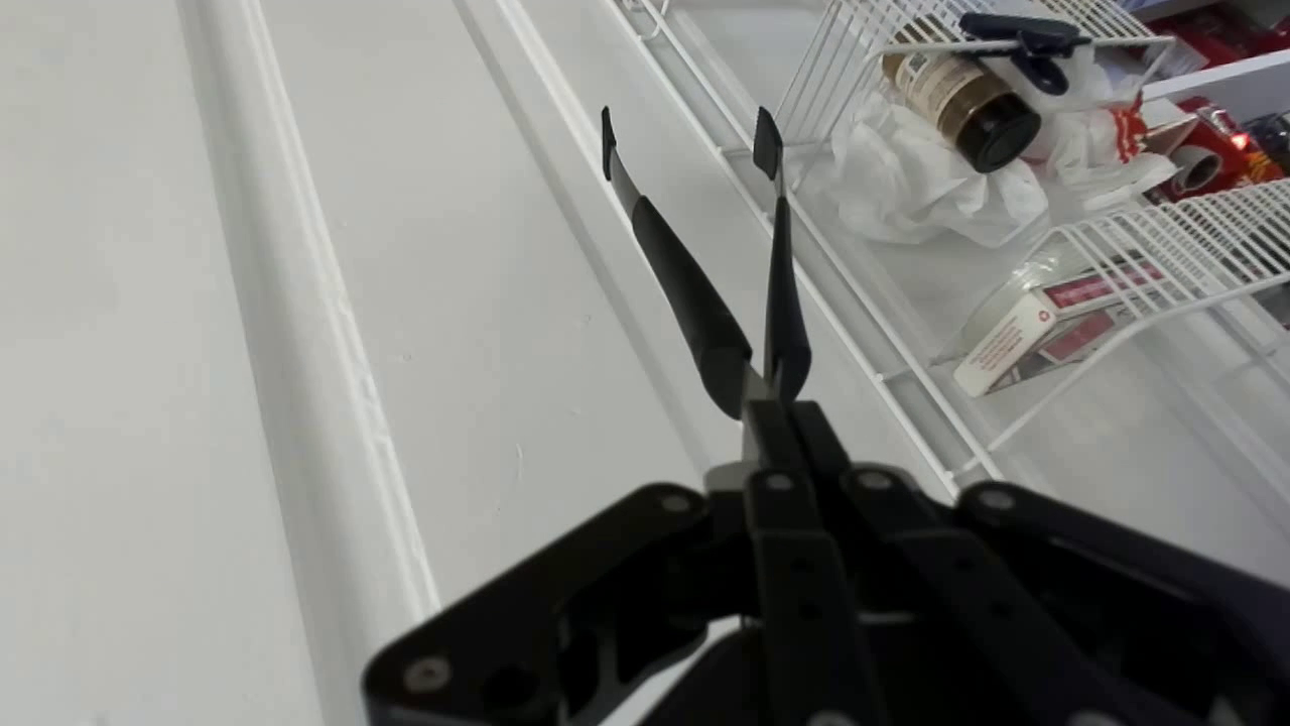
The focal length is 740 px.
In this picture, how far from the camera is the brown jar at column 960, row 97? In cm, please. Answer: 43.9 cm
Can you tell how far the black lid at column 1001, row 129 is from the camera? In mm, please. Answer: 426 mm
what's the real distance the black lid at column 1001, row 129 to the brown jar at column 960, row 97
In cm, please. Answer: 3.2 cm
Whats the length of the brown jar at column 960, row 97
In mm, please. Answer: 89 mm
